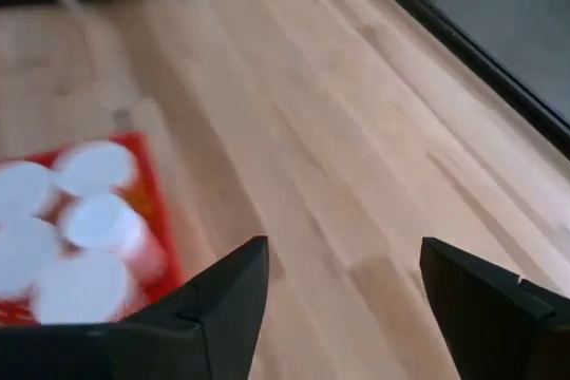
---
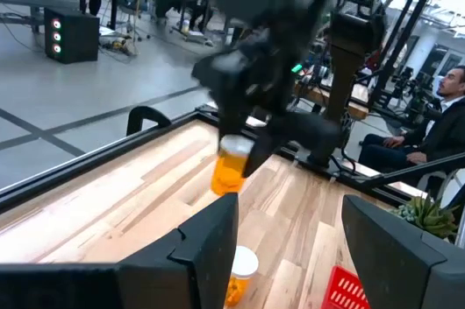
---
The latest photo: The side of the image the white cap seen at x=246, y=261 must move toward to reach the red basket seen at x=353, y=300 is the right.
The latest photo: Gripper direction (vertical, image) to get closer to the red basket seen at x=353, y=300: down.
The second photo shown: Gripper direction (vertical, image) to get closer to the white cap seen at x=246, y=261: down.
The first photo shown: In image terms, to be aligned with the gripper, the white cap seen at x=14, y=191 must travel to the right.
